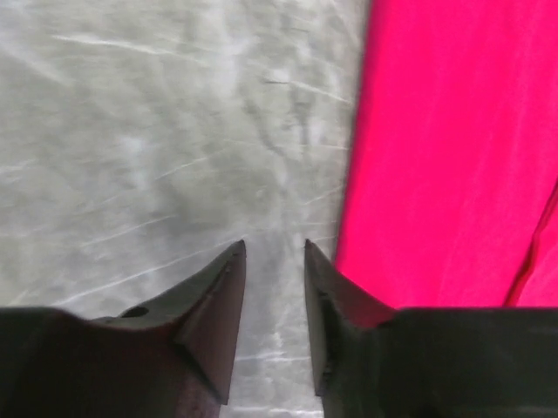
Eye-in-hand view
(1) In image terms, is the red cloth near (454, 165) left of the end effector? Write 1 for yes and 0 for no.
Solution: 0
(2) Would the red cloth remain out ahead of the end effector after it moves 100 mm forward? Write 1 for yes and 0 for no.
Solution: 0
